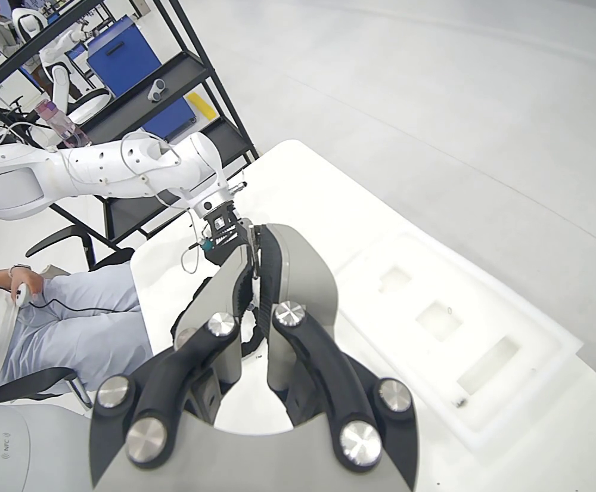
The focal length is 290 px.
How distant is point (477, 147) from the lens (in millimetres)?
1359

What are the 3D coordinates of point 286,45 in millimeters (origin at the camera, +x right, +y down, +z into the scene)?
(-101, -1734, 2413)

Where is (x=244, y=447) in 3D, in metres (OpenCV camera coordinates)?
(-0.011, 0.042, 0.058)

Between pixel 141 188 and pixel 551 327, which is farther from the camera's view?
pixel 141 188

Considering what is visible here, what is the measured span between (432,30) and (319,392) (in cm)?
255.2

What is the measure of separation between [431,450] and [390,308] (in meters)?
0.201

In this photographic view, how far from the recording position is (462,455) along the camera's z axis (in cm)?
38.7

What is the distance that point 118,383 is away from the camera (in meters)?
0.069

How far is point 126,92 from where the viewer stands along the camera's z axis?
3.608 feet

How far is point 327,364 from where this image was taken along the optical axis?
0.247ft

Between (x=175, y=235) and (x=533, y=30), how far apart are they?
2.314 meters

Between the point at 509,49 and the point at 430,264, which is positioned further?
the point at 509,49

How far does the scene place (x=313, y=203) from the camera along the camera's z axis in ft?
2.227

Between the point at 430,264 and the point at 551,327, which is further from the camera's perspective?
the point at 430,264

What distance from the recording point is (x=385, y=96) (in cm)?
172.3

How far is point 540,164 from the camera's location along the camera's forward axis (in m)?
1.230

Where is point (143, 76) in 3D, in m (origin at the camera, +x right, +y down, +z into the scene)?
(-0.967, -1.063, 1.656)

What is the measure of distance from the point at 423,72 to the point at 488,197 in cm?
98.6

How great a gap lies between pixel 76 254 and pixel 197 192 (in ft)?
6.537

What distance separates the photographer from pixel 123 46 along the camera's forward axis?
1.522m

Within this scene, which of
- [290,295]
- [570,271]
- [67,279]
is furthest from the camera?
[570,271]

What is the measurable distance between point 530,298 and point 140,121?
4.843 feet

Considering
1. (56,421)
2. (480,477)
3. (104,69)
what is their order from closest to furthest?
(480,477)
(56,421)
(104,69)
